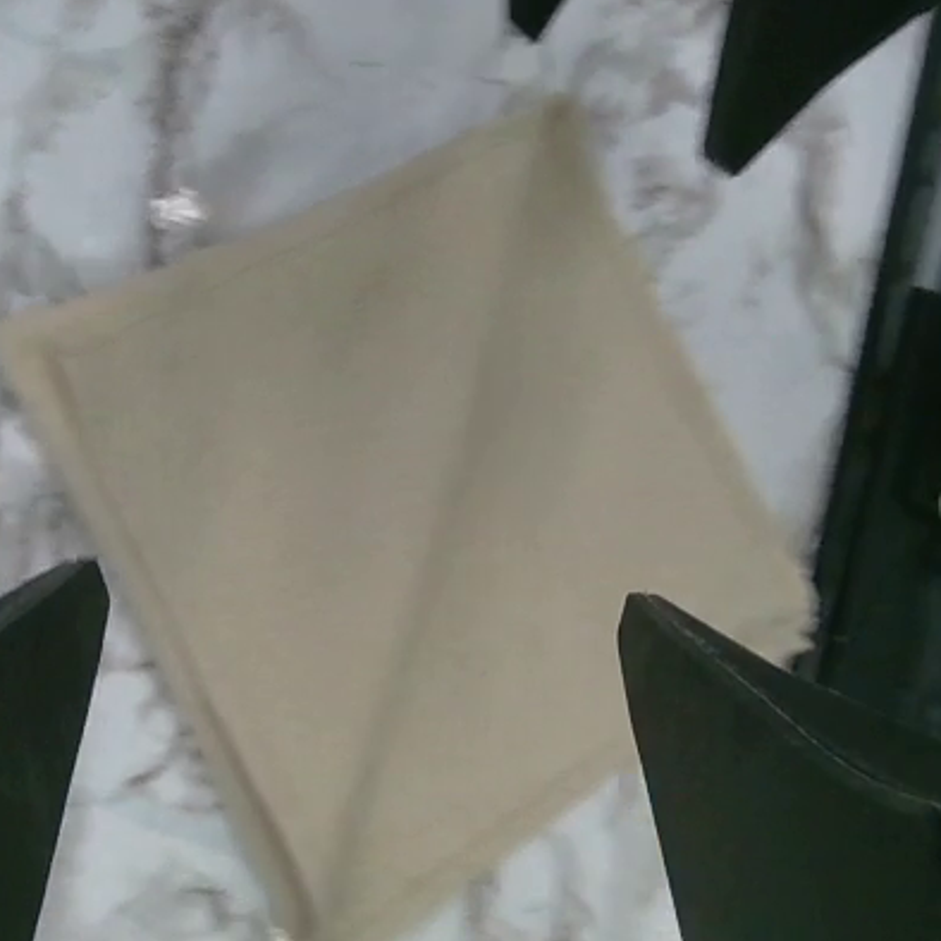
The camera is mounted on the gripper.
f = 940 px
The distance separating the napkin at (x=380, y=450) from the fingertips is 0.210m.
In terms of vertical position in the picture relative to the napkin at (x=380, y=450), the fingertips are further down.
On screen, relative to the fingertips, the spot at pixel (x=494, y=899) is lower.
